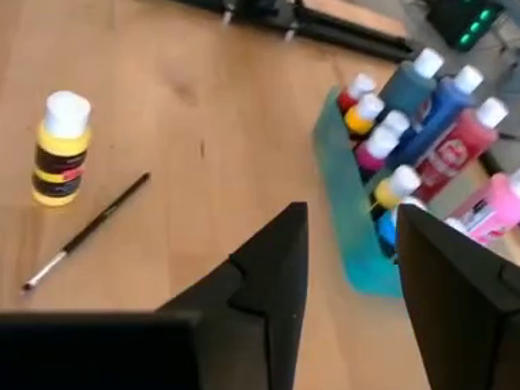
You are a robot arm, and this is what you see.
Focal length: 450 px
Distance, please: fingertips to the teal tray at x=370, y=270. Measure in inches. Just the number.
12.7

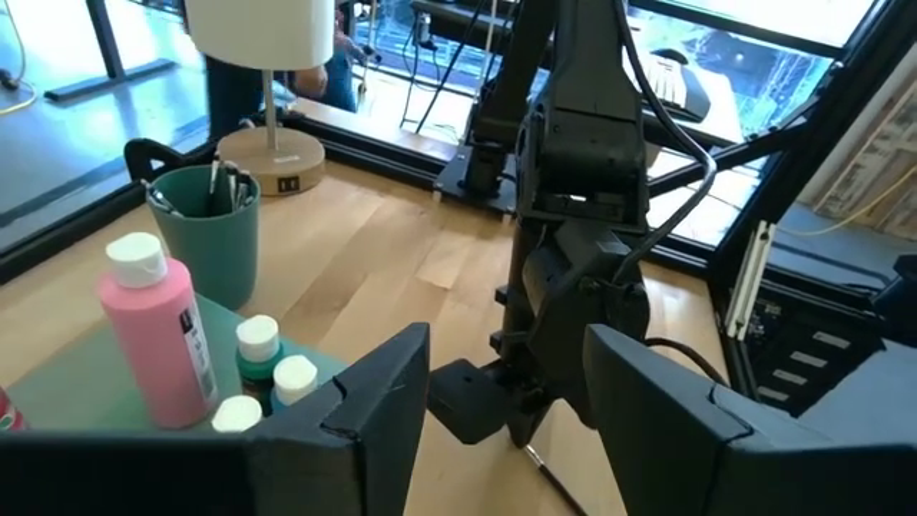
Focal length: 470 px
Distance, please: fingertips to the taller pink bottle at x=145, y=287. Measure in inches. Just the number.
10.4

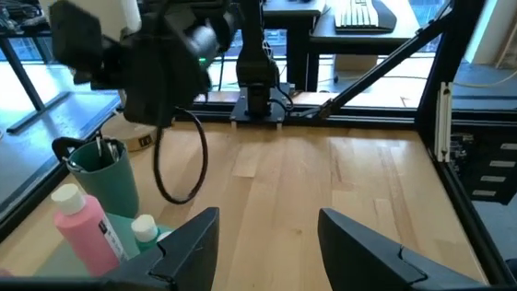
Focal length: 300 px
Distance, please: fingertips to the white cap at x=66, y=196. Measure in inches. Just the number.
10.9

